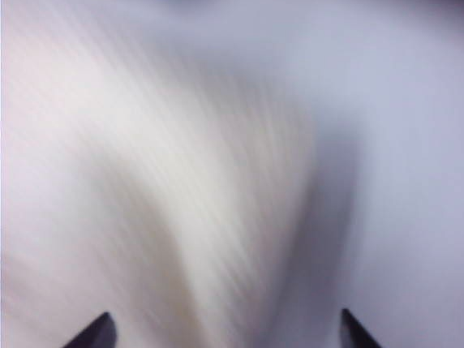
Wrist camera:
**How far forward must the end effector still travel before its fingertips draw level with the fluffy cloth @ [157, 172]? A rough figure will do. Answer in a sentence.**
The gripper's remaining advance to be level with the fluffy cloth is 115mm.

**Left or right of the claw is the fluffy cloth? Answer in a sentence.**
With the gripper as reference, the fluffy cloth sits to the left.

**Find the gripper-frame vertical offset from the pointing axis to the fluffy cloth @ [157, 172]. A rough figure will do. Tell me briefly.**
It's 28mm down.

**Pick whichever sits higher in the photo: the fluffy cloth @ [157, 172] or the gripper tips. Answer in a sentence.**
The fluffy cloth @ [157, 172] is higher in the photo.

